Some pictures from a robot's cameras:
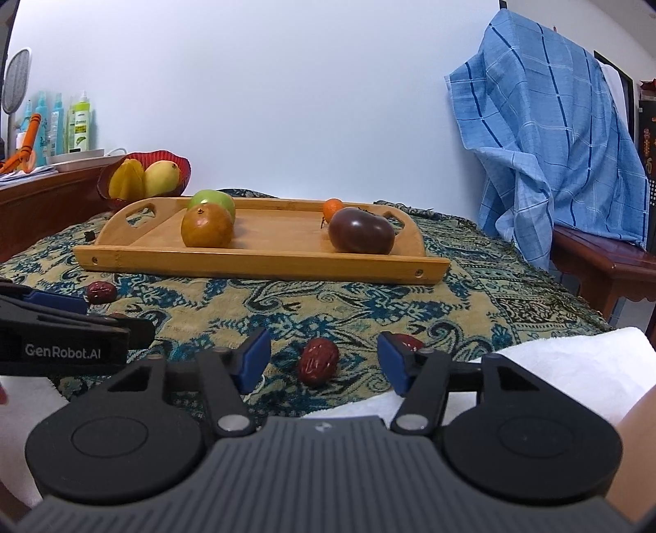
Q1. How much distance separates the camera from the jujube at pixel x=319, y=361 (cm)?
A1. 17.1 cm

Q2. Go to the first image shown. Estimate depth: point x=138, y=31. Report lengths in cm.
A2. 61.2 cm

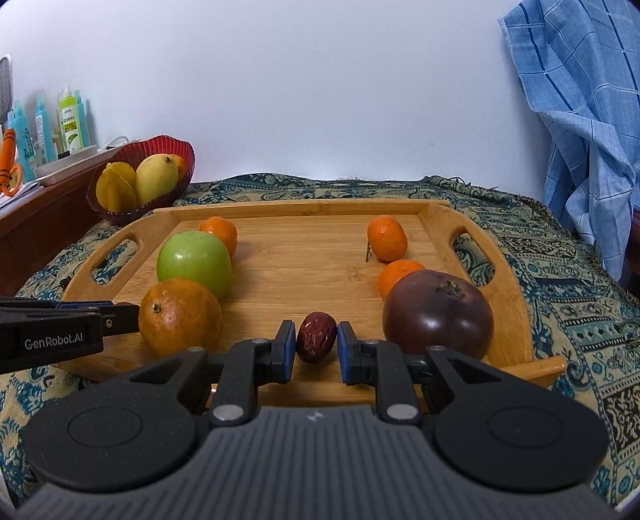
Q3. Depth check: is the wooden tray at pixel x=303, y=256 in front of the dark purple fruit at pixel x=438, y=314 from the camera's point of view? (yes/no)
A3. no

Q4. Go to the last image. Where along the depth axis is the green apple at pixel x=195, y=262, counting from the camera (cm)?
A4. 19.3 cm

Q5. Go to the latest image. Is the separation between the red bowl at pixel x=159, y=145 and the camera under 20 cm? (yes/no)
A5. no

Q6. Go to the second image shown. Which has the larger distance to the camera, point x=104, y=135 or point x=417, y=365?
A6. point x=104, y=135

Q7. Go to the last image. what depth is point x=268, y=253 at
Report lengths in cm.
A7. 28.5 cm

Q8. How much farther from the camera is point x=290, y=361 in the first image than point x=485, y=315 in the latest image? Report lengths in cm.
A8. 4.9 cm

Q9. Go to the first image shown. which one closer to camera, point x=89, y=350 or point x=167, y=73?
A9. point x=89, y=350

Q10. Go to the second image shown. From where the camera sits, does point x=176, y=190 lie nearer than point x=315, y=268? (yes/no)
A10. no

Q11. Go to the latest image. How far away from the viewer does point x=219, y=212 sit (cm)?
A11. 36.0 cm

